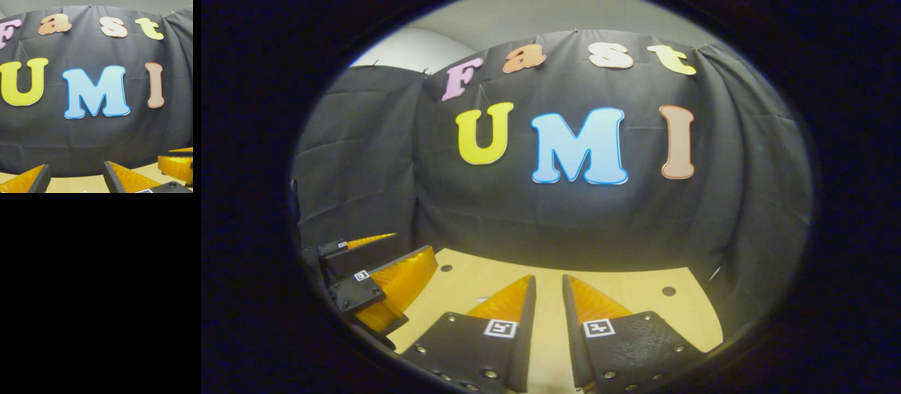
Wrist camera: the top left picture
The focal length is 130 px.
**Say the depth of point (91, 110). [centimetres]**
73.1 centimetres

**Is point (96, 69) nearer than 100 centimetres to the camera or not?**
Yes

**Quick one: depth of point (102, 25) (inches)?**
31.4 inches

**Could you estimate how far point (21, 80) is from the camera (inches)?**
27.3 inches

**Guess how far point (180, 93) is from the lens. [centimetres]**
77.9 centimetres

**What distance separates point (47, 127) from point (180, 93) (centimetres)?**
93.6 centimetres

